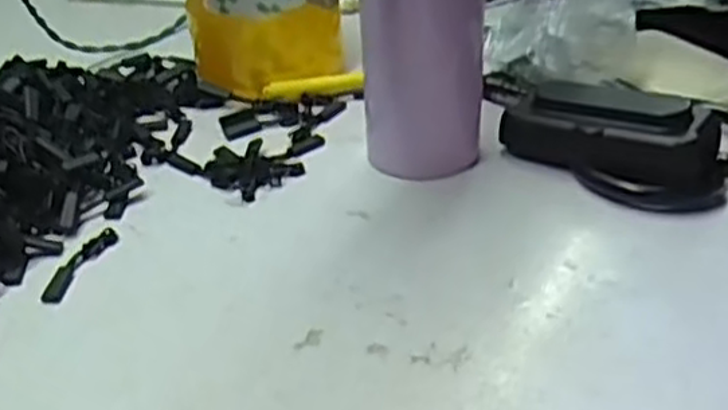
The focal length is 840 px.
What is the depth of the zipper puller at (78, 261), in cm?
43.1
